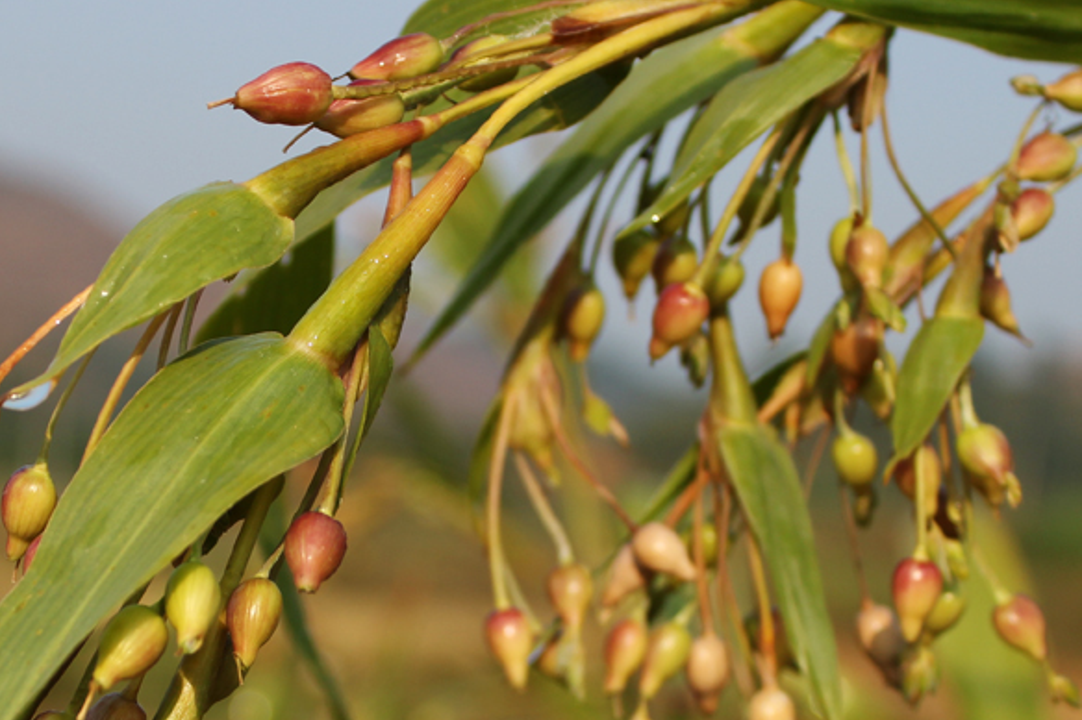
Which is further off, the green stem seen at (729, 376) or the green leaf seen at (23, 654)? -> The green stem is further.
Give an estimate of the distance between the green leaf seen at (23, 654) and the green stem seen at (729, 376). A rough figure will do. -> Roughly 12 cm.
